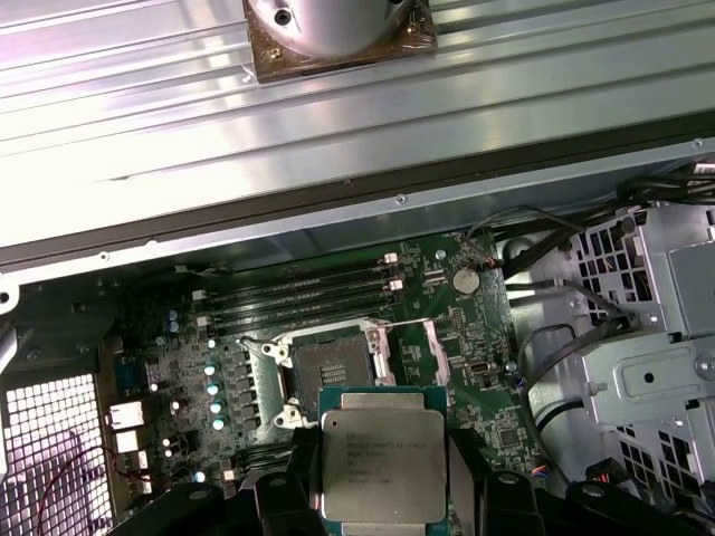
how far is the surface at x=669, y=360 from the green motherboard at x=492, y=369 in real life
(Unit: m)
It comes to 0.116 metres.
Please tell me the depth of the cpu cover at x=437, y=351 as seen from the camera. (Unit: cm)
It's roughly 32.9 centimetres from the lens.
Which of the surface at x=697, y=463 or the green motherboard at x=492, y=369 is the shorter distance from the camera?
Should be the surface at x=697, y=463.
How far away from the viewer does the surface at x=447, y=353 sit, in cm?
About 33.9 centimetres from the camera.
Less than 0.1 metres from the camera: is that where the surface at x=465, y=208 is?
No.
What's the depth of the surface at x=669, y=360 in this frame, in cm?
It's 25.5 centimetres away.
